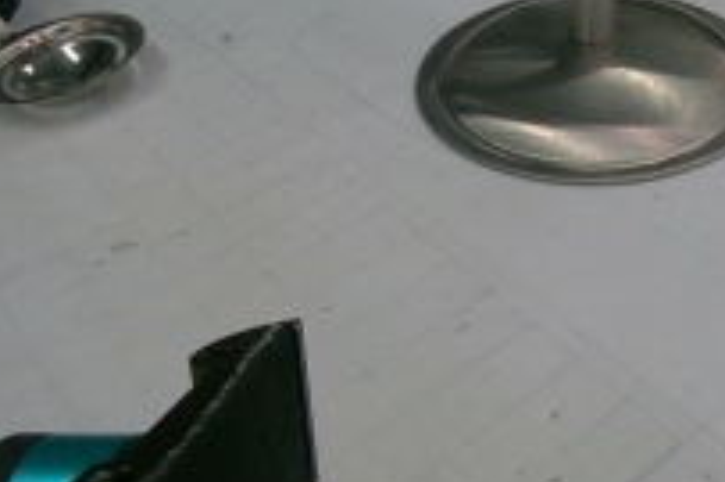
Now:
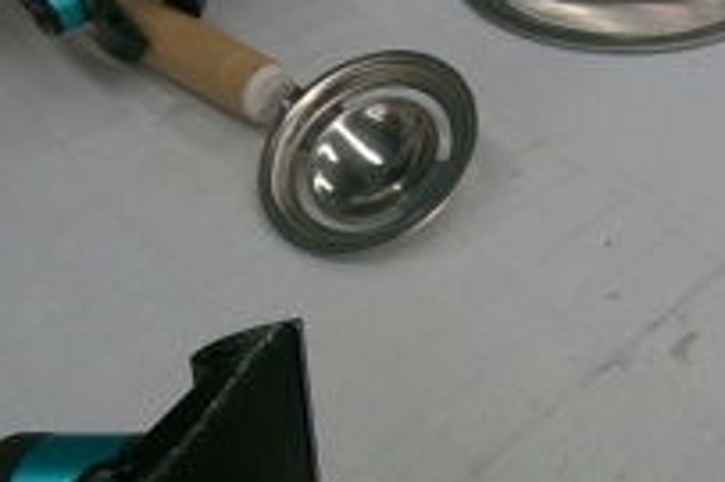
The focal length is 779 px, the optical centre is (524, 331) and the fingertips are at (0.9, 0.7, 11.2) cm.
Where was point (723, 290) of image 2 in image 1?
[675, 474]
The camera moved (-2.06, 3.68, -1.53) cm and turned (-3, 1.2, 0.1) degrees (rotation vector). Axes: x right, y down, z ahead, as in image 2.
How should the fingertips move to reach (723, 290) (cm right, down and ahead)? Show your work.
In image 1: (675, 474)
Lens distortion: small
With the camera's turn undone = (675, 474) rotated by (3, -1.2, -0.1) degrees = (657, 431)
Shift in y = 431 - 290 = 141 px
Pixels from centre = 431 - 331 = 100 px
Depth = (focal length * move down - pixels from centre * move ahead) / shift = (779 * 3.68 - 100 * (-1.53)) / 141 = (2866.72 - (-153)) / 141 = 3019.72 / 141 = 21.4 cm
Right of the camera = (x - centre x) * depth / focal length = (723 - 524) * 21.4 / 779 = 5.5 cm
Down from the camera = (y - centre y) * depth / focal length = (290 - 331) * 21.4 / 779 = -1.1 cm
From the fingertips = (right, down, depth) - fingertips = (5.5, -1.1, 21.4) - (0.9, 0.7, 11.2) = (4.6, -1.8, 10.2) cm
If I closed now, would that point be between the fingertips? no
